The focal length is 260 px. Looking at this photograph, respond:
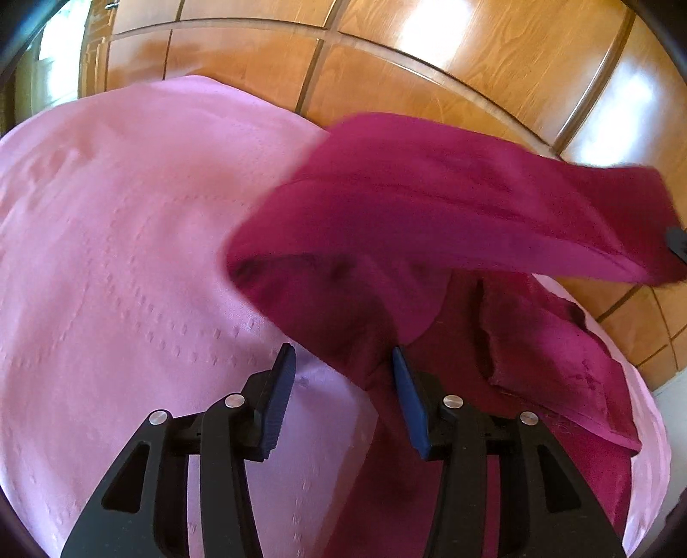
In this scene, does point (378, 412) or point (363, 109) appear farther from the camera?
point (363, 109)

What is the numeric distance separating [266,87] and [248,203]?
334mm

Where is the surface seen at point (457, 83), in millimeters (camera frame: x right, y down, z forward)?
(160, -286, 264)

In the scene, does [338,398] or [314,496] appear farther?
[338,398]

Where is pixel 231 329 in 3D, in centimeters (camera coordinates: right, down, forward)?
(-5.3, 2.0, 11.8)

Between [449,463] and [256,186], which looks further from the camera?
[256,186]

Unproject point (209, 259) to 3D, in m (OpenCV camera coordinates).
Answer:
(-0.075, -0.015, 0.135)

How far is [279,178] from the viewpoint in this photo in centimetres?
20.7

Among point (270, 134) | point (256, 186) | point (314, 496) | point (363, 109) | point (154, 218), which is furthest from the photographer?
point (363, 109)

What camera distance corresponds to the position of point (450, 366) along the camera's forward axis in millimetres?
142

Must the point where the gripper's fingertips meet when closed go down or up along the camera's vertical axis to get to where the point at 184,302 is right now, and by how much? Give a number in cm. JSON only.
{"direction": "up", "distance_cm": 2.7}

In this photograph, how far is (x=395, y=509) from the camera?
85 millimetres

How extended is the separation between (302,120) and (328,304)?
0.323 meters

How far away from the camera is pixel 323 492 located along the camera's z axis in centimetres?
8.7

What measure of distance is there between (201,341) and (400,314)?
0.100 meters

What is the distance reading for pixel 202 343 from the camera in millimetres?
108

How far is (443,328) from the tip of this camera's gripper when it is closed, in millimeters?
69

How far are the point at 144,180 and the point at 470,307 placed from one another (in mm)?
264

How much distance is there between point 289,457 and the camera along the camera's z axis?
0.305ft

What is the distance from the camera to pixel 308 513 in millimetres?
80

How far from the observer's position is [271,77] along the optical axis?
329 millimetres

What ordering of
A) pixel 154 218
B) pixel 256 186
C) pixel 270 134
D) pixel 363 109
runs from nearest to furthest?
pixel 154 218, pixel 256 186, pixel 270 134, pixel 363 109

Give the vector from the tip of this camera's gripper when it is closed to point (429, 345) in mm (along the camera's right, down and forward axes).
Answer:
(50, -1, 15)

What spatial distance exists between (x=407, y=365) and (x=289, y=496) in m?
0.075

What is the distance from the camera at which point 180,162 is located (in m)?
0.177

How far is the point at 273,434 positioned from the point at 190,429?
0.027 meters

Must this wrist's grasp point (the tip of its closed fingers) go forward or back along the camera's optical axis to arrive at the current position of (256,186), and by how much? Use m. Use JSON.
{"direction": "forward", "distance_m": 0.059}
